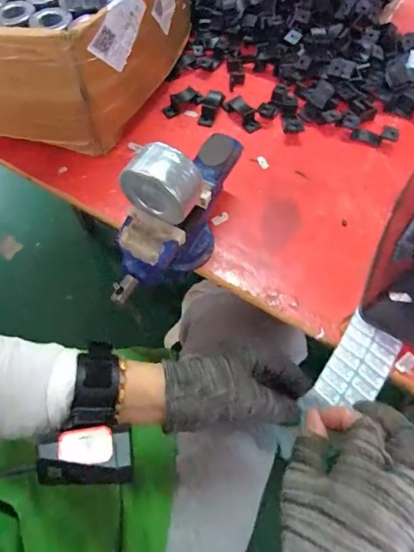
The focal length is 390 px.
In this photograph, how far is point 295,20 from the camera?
1.694 ft

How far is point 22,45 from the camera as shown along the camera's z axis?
325mm

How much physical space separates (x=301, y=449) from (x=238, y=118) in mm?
374

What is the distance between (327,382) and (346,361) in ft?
0.08

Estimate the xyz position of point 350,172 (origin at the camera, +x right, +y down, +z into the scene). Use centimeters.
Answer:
(16.7, -13.0, 46.4)

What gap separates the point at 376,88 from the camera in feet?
1.63

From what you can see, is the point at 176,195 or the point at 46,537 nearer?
the point at 176,195

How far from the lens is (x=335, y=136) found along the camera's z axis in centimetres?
48.6

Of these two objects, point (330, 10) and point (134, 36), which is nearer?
point (134, 36)

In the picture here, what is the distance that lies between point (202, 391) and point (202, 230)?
15.0 cm

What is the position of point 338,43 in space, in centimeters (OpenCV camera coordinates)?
(18.3, -32.5, 49.8)

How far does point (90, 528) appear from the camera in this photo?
1.325ft

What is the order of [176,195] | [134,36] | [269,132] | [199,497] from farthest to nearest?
[269,132], [199,497], [134,36], [176,195]

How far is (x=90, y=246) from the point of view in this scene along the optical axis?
1.37 m

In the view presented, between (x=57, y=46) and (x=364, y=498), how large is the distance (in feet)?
1.39

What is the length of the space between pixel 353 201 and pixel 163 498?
14.25 inches

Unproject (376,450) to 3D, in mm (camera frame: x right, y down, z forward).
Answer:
(111, 107, 315)

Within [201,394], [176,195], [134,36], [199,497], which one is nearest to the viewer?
[176,195]

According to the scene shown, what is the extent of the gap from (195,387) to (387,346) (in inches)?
7.00

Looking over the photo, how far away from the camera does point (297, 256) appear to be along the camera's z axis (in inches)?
16.53

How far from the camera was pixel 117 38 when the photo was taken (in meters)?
0.36

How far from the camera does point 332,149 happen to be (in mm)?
478

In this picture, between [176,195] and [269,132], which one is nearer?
[176,195]
